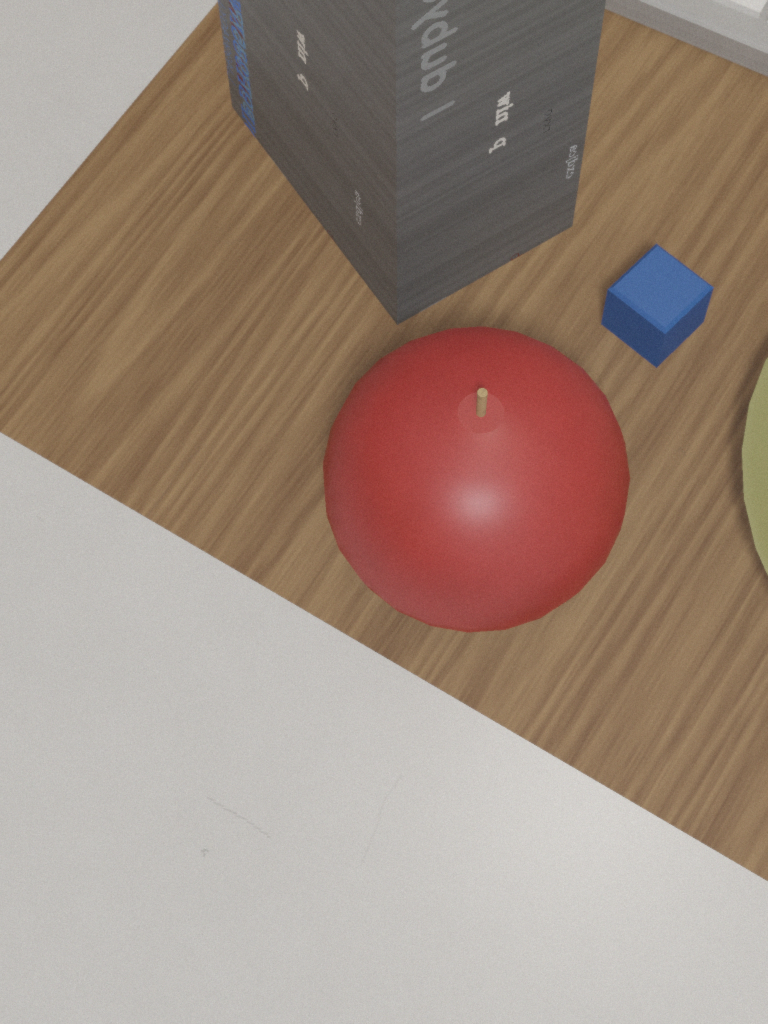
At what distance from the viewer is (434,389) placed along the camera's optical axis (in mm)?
455

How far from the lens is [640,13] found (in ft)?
1.928

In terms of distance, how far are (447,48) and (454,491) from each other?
107 mm

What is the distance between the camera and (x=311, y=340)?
1.788ft

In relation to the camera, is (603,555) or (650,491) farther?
(650,491)

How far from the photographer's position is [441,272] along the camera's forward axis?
53.5 centimetres

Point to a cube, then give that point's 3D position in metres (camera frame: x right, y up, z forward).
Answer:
(656, 305), at (0.078, 0.059, 0.524)

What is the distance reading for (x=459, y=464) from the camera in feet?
1.463

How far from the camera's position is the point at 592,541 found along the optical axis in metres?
0.460

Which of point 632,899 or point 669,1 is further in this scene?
point 669,1

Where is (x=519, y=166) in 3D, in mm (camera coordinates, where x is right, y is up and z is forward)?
(38, 96, 511)

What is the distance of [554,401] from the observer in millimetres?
455

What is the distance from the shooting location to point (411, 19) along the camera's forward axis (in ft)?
1.397

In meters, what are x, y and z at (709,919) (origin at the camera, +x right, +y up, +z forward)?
(0.084, -0.105, 0.471)

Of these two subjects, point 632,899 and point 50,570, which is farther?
point 50,570

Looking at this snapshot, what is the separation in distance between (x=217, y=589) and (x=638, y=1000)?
15.8 centimetres

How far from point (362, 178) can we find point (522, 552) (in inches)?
4.79
